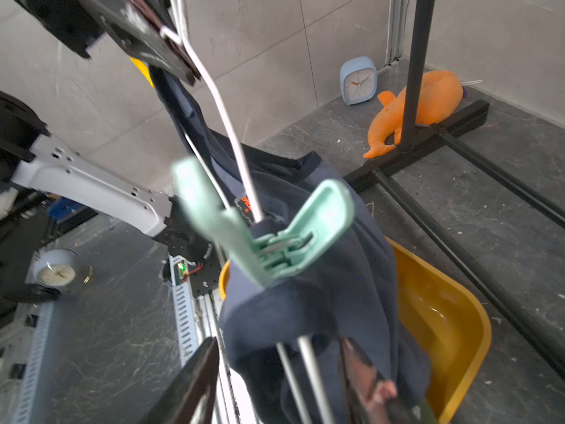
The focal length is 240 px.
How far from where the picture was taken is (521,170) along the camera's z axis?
17.19 inches

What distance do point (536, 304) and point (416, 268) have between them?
166mm

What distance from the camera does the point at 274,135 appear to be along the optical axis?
2.318 feet

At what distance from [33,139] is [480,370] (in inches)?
25.97

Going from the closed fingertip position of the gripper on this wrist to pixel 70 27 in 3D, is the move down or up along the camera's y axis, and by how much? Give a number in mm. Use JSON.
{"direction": "up", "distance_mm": 170}

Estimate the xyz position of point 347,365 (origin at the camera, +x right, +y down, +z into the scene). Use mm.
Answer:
(23, 51, 85)

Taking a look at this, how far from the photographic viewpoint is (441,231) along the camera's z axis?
423 mm

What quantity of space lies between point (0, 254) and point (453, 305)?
4.326 ft

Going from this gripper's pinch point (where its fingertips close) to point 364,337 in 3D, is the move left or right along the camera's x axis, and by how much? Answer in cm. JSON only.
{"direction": "right", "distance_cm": 7.6}

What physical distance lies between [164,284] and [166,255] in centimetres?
7.1

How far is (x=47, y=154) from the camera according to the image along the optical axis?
31.6 centimetres

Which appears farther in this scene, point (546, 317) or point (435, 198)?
point (435, 198)

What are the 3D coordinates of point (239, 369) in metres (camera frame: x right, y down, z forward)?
(-0.018, 0.061, 0.099)

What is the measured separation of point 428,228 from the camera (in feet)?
1.337

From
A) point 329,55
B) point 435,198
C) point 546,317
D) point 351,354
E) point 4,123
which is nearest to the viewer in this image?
point 351,354

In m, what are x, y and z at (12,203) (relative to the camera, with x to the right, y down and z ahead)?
(-1.100, -0.034, 0.958)

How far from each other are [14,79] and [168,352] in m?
0.600

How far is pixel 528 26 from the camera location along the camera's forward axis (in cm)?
45.2

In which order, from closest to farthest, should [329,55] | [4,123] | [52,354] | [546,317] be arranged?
[4,123], [546,317], [52,354], [329,55]

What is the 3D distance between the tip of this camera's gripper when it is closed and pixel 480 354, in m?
0.306

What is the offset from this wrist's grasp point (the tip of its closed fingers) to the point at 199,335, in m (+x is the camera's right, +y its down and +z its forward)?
(-0.160, 0.169, 0.360)

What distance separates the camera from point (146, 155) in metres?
0.681

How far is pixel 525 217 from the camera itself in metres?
0.394

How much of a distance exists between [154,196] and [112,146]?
0.335 metres

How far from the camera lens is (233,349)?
0.090 m

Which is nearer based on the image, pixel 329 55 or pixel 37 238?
pixel 329 55

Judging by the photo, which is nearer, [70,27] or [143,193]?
[70,27]
